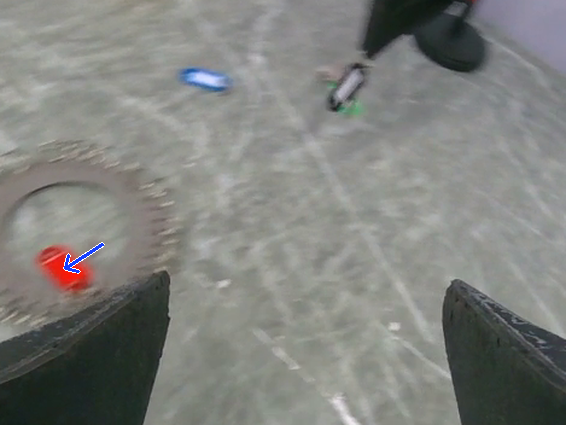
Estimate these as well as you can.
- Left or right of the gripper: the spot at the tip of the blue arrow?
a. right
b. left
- b
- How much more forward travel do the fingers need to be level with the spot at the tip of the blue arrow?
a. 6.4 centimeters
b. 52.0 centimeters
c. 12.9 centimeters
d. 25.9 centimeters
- c
